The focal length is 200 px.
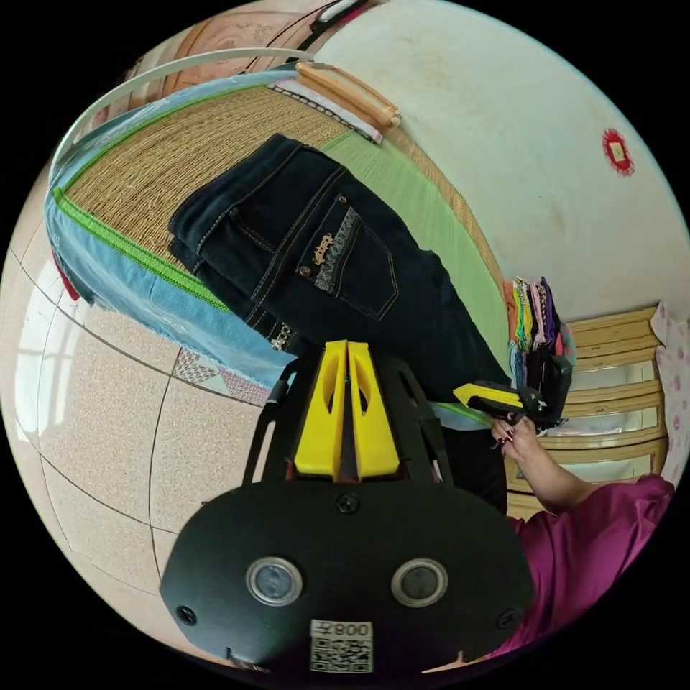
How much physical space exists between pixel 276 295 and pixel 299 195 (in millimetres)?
158

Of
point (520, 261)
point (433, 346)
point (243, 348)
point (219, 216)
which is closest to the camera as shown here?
point (219, 216)

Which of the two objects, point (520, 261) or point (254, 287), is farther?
point (520, 261)

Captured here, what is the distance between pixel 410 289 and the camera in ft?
1.26

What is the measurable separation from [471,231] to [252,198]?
3.902 ft

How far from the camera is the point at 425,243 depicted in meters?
0.54

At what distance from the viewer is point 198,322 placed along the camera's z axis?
219 mm

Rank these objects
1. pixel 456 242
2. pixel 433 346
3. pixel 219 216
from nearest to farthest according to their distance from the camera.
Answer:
pixel 219 216 → pixel 433 346 → pixel 456 242

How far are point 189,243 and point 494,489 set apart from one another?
36.34 inches

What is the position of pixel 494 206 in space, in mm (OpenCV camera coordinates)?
(902, -890, 855)

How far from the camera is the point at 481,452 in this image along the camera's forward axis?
61.4 cm

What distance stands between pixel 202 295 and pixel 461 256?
0.89 m

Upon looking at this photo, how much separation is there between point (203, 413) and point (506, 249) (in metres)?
2.10

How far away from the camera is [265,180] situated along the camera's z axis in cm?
19.2

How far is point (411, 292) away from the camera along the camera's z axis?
1.268ft

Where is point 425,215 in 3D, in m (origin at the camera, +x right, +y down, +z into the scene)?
(0.267, -0.463, 0.574)

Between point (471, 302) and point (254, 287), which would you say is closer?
point (254, 287)

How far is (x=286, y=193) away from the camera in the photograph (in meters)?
0.22

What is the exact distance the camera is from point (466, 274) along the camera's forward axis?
0.72 meters

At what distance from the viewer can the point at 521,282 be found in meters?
1.12

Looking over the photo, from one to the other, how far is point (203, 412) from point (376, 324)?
0.84m

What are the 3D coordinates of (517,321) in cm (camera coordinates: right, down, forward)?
(119.8, -20.7, 112.5)

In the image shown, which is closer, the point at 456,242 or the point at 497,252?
the point at 456,242
